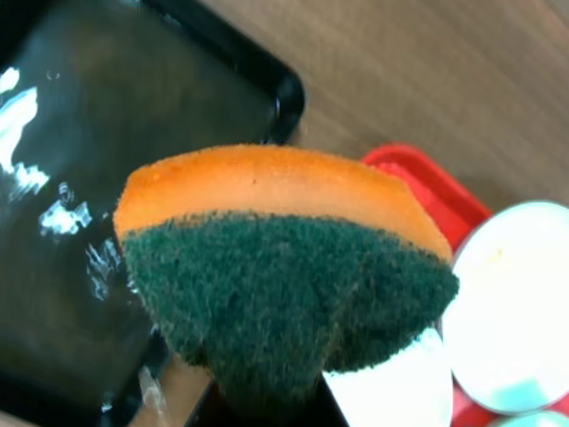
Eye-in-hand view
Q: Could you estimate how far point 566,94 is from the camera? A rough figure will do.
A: 46 centimetres
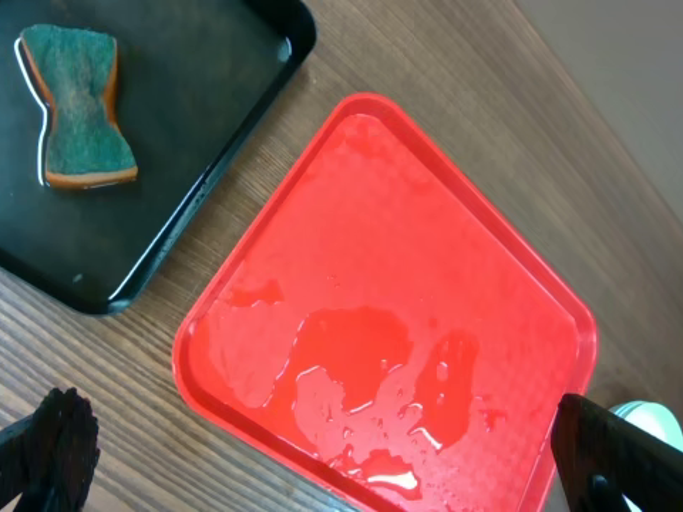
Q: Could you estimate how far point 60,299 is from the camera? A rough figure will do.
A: 28 centimetres
